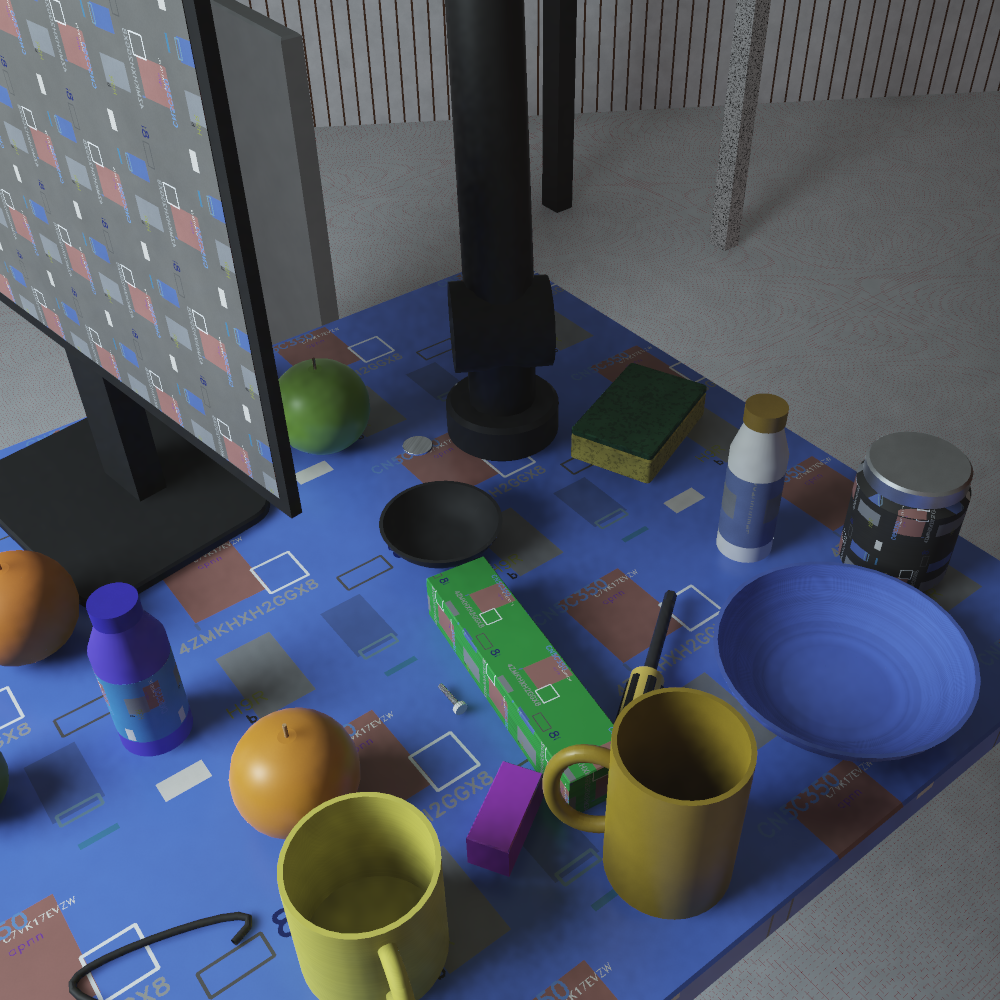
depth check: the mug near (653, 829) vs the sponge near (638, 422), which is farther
sponge
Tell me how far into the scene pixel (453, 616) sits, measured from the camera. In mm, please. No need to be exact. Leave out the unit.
758
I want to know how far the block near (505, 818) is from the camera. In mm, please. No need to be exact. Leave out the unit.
650
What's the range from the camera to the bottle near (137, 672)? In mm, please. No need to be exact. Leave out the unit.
671
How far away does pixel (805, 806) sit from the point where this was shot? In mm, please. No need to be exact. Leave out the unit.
683
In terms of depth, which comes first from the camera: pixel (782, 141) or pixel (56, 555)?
pixel (56, 555)
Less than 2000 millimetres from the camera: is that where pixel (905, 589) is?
Yes.
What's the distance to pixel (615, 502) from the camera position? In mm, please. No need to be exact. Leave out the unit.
902
